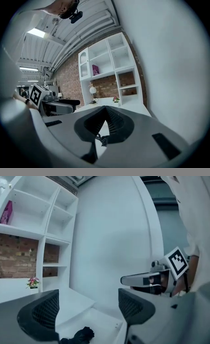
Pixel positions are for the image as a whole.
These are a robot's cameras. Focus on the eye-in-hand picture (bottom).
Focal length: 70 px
> Is point (83, 200) more in the foreground than point (33, 261)? Answer yes or no.
No
> Is point (42, 230) more in the foreground than point (113, 220)? Answer yes or no.
Yes
> Is point (118, 217) more in the foreground than point (93, 312)? Answer yes or no.
No
> i need the depth for point (35, 257)
I need it in cm. A rough figure will do.
55
> Point (113, 220) is how far from point (33, 261)? I need it in cm. A rough figure will do.
104
